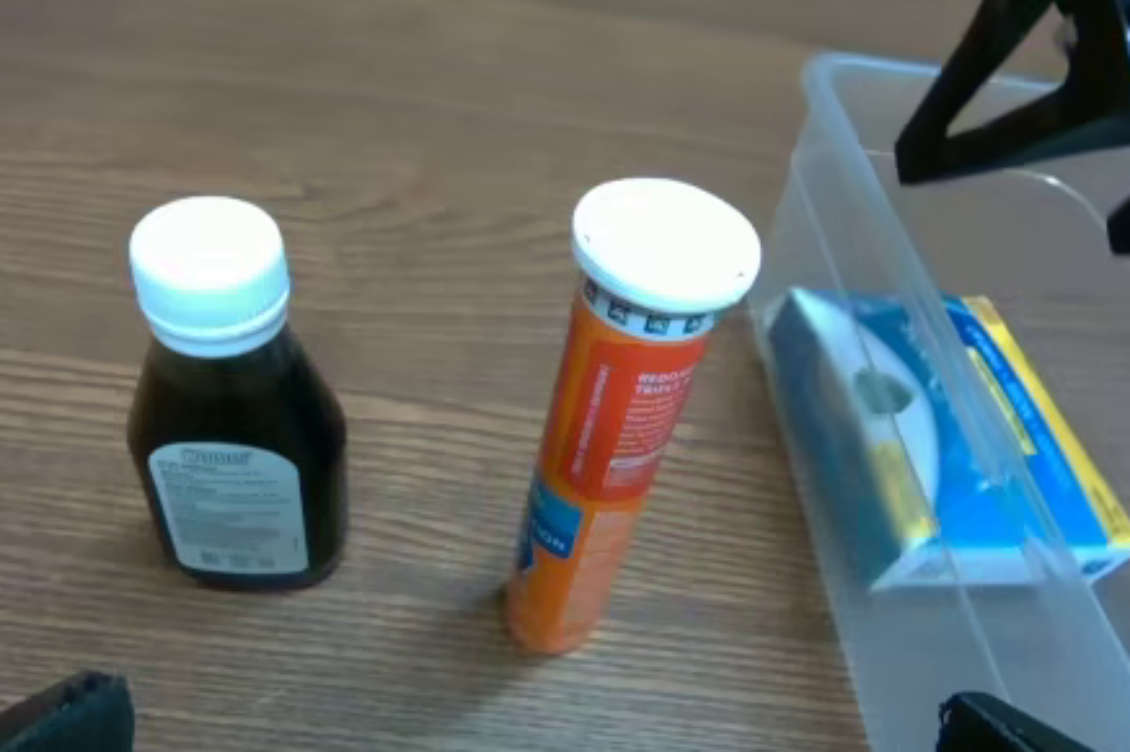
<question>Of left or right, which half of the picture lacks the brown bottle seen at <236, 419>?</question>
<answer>Right.</answer>
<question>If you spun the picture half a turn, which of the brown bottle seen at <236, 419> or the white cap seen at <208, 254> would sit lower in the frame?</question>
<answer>The white cap.</answer>
